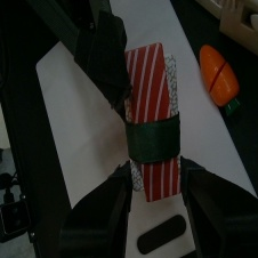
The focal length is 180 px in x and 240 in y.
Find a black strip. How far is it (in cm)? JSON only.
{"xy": [159, 238], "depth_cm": 28.8}
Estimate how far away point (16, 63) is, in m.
0.43
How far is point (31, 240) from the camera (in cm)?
36.0
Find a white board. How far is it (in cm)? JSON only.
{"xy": [85, 137], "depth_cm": 34.4}
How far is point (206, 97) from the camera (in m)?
0.28
